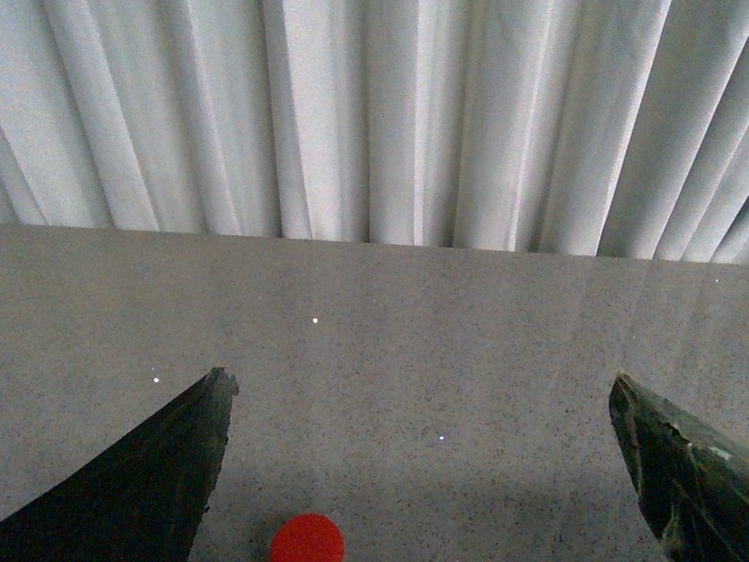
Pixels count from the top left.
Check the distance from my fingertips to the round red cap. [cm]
17.7cm.
